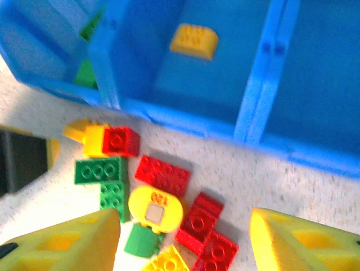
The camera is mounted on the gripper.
- length the red brick seen at (196, 217) please
[millimetres]
- 60 mm
- Wider than 20 mm? I mean the red brick seen at (196, 217).
- Yes
- What's the depth to the red brick seen at (196, 217), in millimetres?
- 238 mm
